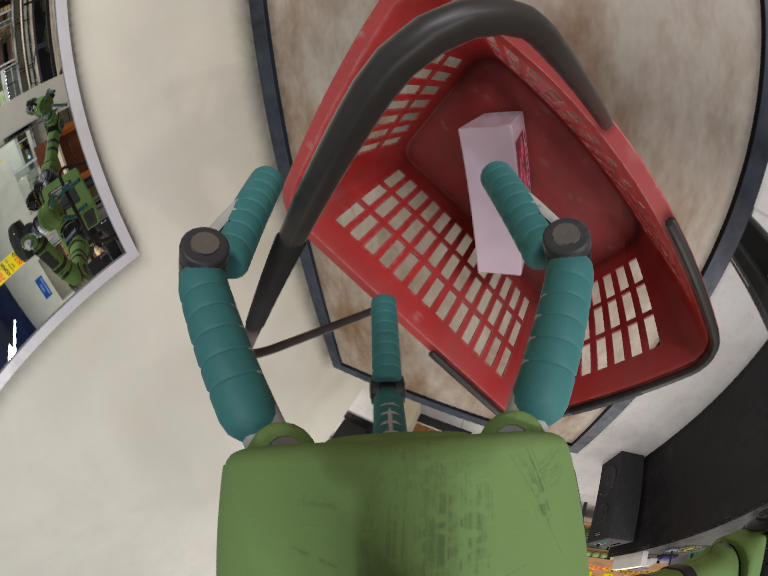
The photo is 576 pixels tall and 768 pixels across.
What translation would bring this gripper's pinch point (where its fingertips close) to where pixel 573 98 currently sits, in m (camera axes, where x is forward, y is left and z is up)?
(0.016, -0.120, 0.096)

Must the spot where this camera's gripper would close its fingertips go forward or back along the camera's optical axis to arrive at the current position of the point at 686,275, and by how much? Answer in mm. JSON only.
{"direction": "forward", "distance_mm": 32}

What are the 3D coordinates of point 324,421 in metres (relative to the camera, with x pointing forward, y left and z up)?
(1.167, 0.243, -0.546)

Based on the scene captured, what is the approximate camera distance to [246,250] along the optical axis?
0.259ft

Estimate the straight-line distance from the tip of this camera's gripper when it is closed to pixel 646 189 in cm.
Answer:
18.6

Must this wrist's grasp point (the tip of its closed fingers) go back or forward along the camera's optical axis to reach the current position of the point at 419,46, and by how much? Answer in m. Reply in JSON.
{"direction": "back", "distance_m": 0.080}

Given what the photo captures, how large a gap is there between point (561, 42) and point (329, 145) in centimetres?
7.2

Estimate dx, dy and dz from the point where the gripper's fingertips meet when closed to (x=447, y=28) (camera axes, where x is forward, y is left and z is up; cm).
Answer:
(-8.3, -1.3, 2.8)

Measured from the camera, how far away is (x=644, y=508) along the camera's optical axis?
1385 millimetres

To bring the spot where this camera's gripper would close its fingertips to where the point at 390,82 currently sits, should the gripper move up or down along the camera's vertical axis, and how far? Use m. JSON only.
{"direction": "up", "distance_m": 0.019}

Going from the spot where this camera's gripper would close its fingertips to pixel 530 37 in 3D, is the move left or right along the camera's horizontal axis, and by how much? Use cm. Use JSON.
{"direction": "right", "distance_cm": 3.7}

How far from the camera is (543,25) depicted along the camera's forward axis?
0.05 m

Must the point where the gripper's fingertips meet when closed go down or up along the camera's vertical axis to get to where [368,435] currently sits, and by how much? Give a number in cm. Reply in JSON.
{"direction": "down", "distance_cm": 5.3}

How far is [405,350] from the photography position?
80.2 centimetres

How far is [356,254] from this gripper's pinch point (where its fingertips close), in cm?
23.2

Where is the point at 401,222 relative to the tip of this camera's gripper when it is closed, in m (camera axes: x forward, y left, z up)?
(0.432, -0.033, 0.097)

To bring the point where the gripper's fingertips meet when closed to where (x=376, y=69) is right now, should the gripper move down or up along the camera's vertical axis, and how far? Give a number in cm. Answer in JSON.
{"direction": "up", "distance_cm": 2.1}

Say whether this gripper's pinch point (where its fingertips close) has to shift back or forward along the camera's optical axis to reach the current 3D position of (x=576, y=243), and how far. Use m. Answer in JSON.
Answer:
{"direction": "back", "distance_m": 0.060}
